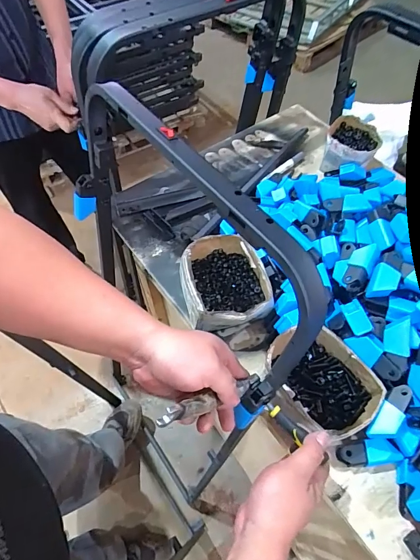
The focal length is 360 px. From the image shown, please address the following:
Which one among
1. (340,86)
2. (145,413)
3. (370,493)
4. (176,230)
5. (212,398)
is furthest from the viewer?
(145,413)

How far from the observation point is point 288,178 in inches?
32.11

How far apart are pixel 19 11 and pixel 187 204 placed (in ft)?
2.056

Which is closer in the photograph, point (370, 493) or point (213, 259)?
point (370, 493)

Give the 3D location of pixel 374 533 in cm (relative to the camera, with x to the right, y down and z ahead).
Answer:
(22.7, 34.9, 49.6)

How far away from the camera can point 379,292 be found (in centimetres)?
55.2

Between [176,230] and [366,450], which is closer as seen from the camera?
[366,450]

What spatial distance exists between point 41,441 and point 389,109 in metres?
2.341

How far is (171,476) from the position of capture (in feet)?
4.021

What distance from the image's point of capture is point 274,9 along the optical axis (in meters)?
0.832

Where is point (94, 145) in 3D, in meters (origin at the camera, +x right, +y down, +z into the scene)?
(-0.197, -0.230, 0.616)

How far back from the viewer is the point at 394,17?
699 mm

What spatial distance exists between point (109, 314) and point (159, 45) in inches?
73.58

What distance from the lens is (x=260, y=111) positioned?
103.8cm

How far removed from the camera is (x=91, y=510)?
1.156 meters

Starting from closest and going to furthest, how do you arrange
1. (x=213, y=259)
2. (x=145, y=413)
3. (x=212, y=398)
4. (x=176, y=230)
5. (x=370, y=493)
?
(x=212, y=398)
(x=370, y=493)
(x=213, y=259)
(x=176, y=230)
(x=145, y=413)

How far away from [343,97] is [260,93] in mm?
221

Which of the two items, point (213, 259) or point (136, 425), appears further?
point (136, 425)

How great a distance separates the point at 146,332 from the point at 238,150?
711 mm

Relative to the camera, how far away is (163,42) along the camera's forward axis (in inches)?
70.70

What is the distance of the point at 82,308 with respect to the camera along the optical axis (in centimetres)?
33.1

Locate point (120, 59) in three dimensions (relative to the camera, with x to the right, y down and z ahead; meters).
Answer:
(-0.427, -1.053, 1.722)

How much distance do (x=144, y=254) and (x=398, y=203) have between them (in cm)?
48.6
